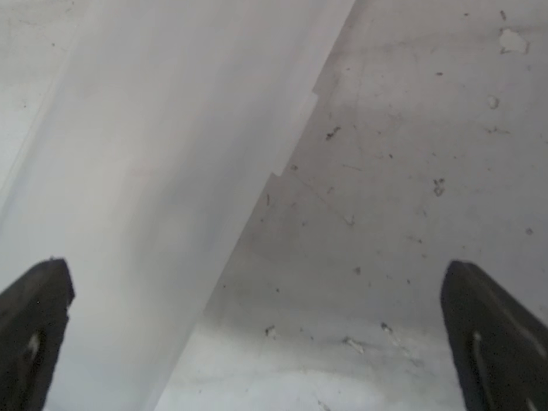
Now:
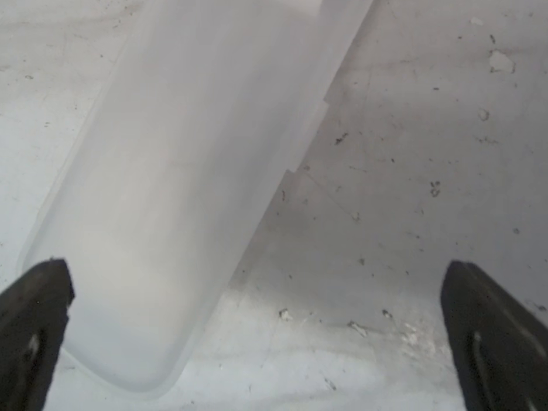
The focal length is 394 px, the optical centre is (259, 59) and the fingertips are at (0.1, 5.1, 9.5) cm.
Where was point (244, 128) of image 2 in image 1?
[221, 125]
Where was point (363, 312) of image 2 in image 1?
[360, 327]
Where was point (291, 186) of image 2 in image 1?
[277, 189]
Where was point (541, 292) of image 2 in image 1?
out of view
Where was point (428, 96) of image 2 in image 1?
[430, 82]
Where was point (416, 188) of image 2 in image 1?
[417, 187]
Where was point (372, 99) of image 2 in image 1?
[367, 88]
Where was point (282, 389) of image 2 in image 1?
out of view
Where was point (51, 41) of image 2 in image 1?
out of view
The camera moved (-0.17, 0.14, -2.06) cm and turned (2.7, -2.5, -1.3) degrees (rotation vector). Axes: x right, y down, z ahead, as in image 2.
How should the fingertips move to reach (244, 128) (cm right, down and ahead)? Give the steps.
Same point in image 1: (221, 125)
Lens distortion: small
Corrected for the turn = (221, 125) rotated by (-2.7, 2.5, 1.3) degrees = (236, 143)
Shift in y = 143 - 128 = 15 px
Pixels from centre = 143 - 59 = 84 px
Depth = (focal length * move down - pixels from centre * move ahead) / shift = (394 * 0.14 - 84 * (-2.06)) / 15 = (55.16 - (-173.04)) / 15 = 228.2 / 15 = 15.2 cm
Right of the camera: about -0.6 cm
Down from the camera: about 2.5 cm
From the fingertips = (right, down, depth) - fingertips = (-0.6, 2.5, 15.2) - (0.1, 5.1, 9.5) = (-0.7, -2.6, 5.7) cm
Is that point where the fingertips would close? no
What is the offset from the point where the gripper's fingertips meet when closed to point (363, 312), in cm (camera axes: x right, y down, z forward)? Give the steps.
Same point in image 1: (360, 327)
Lens distortion: small
Corrected for the turn = (360, 327) rotated by (-2.7, 2.5, 1.3) degrees = (376, 361)
Shift in y = 361 - 312 = 49 px
Pixels from centre = 361 - 59 = 302 px
Depth = (focal length * move down - pixels from centre * move ahead) / shift = (394 * 0.14 - 302 * (-2.06)) / 49 = (55.16 - (-622.12)) / 49 = 677.28 / 49 = 13.8 cm
Right of the camera: about 3.7 cm
Down from the camera: about 8.3 cm
From the fingertips = (right, down, depth) - fingertips = (3.7, 8.3, 13.8) - (0.1, 5.1, 9.5) = (3.6, 3.2, 4.3) cm
Is that point where the fingertips would close? no
